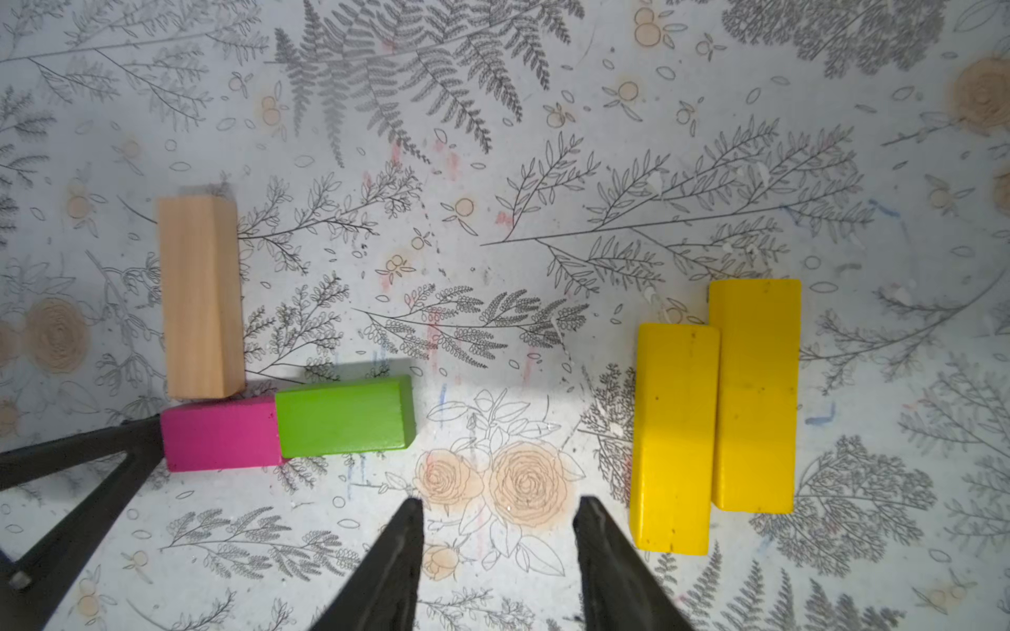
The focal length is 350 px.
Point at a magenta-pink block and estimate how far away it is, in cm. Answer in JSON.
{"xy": [222, 435], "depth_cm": 16.7}
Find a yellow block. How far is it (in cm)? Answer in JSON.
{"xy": [678, 349], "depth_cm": 14.8}
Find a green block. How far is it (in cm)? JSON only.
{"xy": [352, 417], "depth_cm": 16.2}
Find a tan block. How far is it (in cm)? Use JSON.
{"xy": [198, 220], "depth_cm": 16.7}
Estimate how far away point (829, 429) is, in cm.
15.7
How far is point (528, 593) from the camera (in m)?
0.17
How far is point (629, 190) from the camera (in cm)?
16.2
